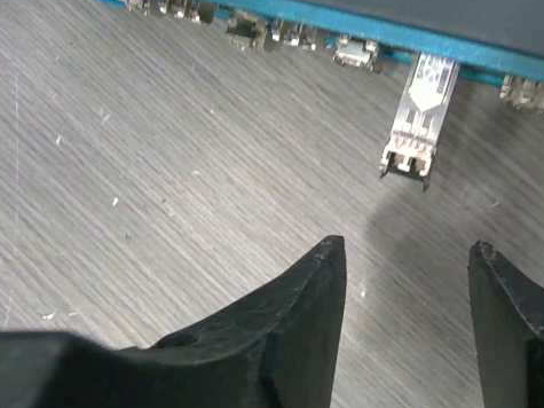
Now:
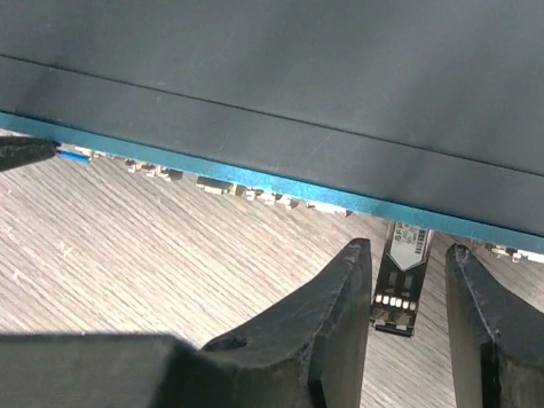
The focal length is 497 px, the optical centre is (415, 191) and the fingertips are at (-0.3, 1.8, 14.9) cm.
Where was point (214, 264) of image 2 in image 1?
[242, 133]
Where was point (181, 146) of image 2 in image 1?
out of view
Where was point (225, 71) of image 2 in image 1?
out of view
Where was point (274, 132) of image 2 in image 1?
out of view
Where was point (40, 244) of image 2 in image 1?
[82, 110]
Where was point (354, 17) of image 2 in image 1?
out of view
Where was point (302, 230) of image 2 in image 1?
[330, 100]
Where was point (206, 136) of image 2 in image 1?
out of view
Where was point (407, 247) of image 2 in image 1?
[429, 86]
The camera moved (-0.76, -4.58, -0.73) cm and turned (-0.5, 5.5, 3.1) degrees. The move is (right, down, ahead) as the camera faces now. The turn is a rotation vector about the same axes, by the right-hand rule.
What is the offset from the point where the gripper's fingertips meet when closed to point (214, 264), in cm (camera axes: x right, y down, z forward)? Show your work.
Match in image 1: (242, 133)
Lens distortion: small
Without the rotation = (242, 133) rotated by (0.5, -5.5, -3.1) degrees = (183, 137)
Parallax in y = 137 - 264 = -127 px
Pixels from centre = 137 - 191 = -54 px
Depth = (focal length * move down - pixels from centre * move ahead) / parallax = (497 * (-4.58) - (-54) * (-0.73)) / (-127) = (-2276.26 - 39.42) / (-127) = -2315.68 / (-127) = 18.2 cm
Right of the camera = (x - centre x) * depth / focal length = (214 - 415) * 18.2 / 497 = -7.4 cm
Down from the camera = (y - centre y) * depth / focal length = (264 - 191) * 18.2 / 497 = 2.7 cm
Offset = (right, down, depth) - fingertips = (-7.4, 2.7, 18.2) - (-0.3, 1.8, 14.9) = (-7.1, 0.9, 3.3) cm
Between the fingers? no
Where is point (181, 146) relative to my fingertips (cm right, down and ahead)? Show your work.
Match in image 1: out of view, so can't triangulate
Estimated depth ~ 13.7 cm
Right of the camera = (x - centre x) * depth / focal length = (181 - 415) * 13.7 / 497 = -6.5 cm
Down from the camera = (y - centre y) * depth / focal length = (146 - 191) * 13.7 / 497 = -1.2 cm
Offset = (right, down, depth) - fingertips = (-6.5, -1.2, 13.7) - (-0.3, 1.8, 14.9) = (-6.2, -3.0, -1.2) cm
Between the fingers? no
